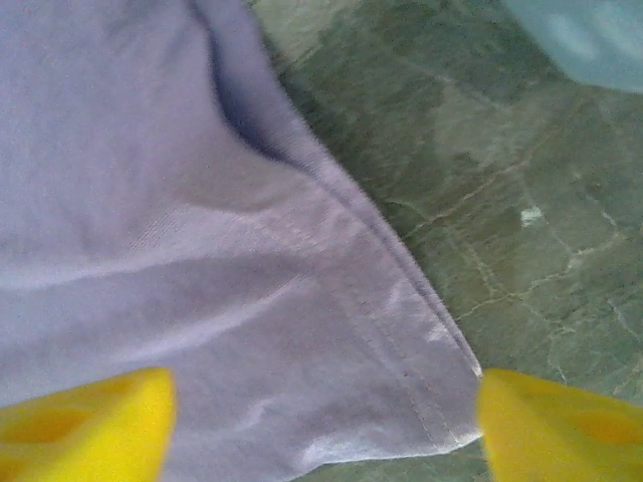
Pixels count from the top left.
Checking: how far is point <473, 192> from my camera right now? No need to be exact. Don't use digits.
ten centimetres

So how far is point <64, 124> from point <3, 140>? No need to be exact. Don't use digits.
two centimetres

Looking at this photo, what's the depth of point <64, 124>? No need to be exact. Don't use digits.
ten centimetres

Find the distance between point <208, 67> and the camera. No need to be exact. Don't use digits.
nine centimetres

